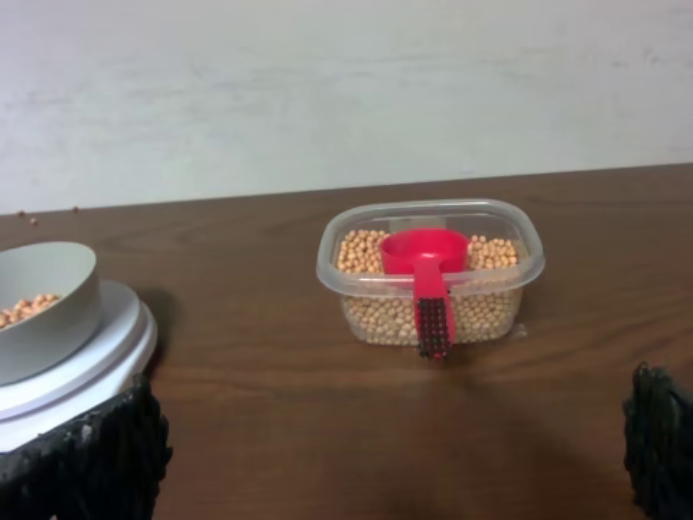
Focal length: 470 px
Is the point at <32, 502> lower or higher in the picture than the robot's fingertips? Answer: lower
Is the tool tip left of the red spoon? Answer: yes
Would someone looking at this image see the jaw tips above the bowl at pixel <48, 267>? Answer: no
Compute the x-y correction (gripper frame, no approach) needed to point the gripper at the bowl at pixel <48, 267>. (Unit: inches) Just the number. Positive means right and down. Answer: -10.2, 3.3
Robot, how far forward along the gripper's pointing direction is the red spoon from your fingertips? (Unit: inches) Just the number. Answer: 9.8
